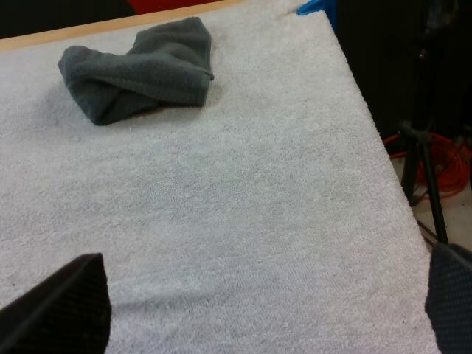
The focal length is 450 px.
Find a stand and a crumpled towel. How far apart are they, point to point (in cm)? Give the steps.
Stand: pixel (432, 188), depth: about 103.3 cm
Crumpled towel: pixel (136, 71), depth: about 48.8 cm
Offset in the image plane: about 56.6 cm
Depth offset = 103.3 - 48.8 = 54.5 cm
Distance = sqrt(offset in the image plane^2 + depth offset^2) = sqrt(56.6^2 + 54.5^2) = 78.6 cm
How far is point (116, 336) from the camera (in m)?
0.343
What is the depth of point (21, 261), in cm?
40.3
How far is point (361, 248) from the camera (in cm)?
36.6
